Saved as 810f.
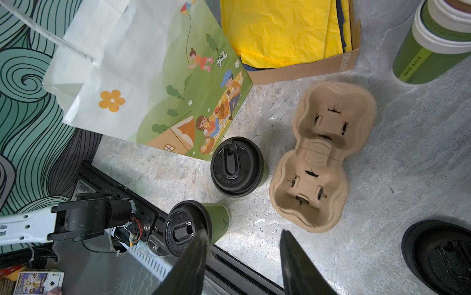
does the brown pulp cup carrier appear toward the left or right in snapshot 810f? Right
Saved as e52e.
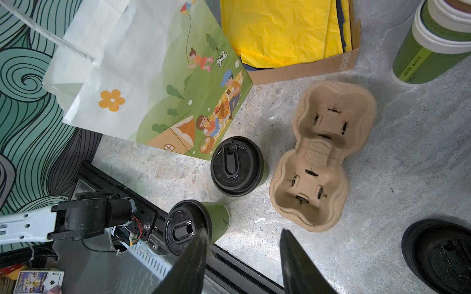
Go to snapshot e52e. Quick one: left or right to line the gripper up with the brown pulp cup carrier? Right
